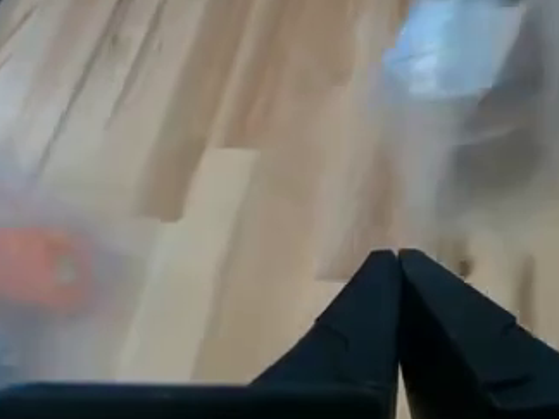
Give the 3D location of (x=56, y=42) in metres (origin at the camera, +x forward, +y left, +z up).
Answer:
(0.475, 0.184, 0.139)

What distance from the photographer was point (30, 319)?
32.9cm

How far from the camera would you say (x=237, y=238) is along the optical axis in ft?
1.065

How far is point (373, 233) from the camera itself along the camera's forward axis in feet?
0.969

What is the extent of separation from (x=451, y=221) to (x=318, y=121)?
0.107 metres

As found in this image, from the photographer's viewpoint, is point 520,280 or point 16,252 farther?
point 16,252

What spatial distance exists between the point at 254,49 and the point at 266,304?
0.187 metres

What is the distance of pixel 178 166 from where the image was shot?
365mm

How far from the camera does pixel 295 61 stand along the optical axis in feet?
1.219

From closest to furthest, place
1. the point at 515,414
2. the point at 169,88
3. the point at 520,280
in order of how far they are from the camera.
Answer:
1. the point at 515,414
2. the point at 520,280
3. the point at 169,88

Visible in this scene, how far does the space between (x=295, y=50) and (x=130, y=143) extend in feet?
0.425

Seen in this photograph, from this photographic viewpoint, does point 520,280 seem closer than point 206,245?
Yes

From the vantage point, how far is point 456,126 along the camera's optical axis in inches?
12.07

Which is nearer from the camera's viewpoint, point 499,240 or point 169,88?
point 499,240

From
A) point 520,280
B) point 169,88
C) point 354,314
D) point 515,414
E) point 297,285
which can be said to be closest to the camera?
point 515,414

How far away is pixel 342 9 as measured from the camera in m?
0.378

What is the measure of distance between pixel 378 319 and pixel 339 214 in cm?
23.5

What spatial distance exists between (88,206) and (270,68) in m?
0.150

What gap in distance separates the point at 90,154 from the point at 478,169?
0.858 ft

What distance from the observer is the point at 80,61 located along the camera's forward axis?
453 mm

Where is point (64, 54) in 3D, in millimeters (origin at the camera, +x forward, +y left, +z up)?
(463, 173, 126)

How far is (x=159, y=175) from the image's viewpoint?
36.8 centimetres

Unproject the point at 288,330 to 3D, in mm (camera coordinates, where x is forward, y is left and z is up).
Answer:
(288, -6, -61)
